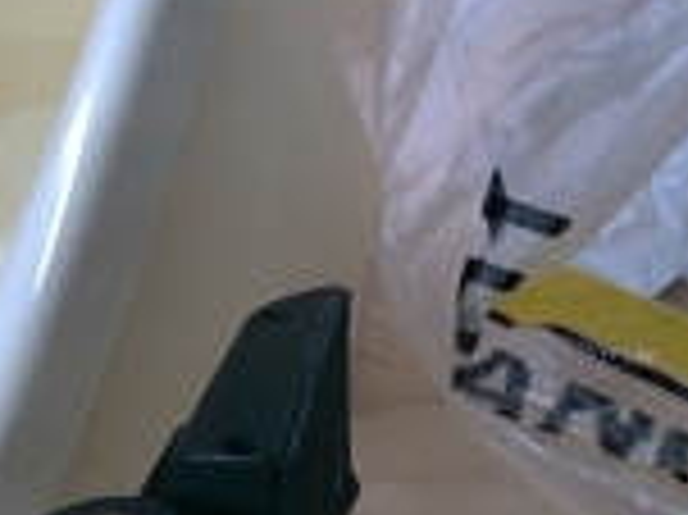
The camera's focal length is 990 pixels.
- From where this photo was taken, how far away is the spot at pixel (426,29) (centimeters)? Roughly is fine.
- approximately 15 centimeters
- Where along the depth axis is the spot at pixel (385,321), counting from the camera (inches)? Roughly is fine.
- approximately 10 inches
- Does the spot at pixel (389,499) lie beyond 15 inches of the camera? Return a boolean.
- false
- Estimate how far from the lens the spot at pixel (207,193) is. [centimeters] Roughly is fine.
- approximately 17 centimeters
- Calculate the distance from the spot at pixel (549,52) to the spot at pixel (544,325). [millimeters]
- approximately 39 millimeters
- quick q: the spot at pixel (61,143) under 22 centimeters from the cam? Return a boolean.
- true
